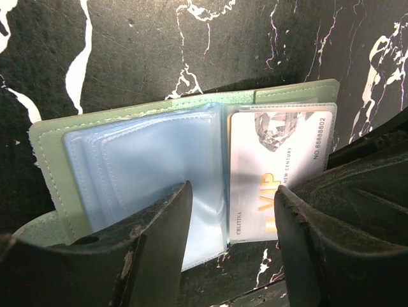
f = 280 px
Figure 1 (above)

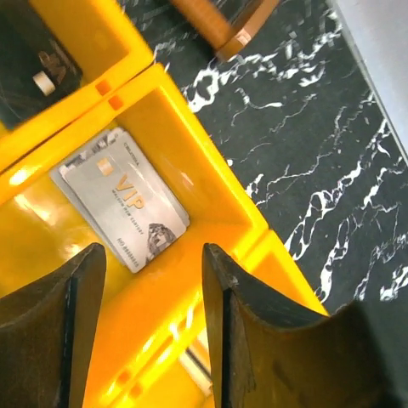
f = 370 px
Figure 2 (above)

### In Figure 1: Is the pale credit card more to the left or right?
right

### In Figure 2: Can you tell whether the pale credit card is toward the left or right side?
left

